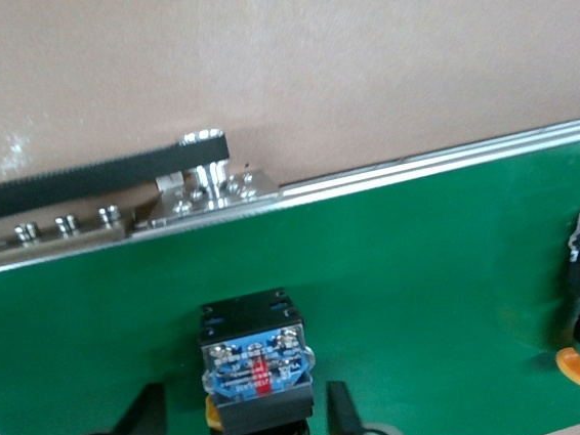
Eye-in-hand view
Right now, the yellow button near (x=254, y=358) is 4.3 centimetres from the gripper tips.
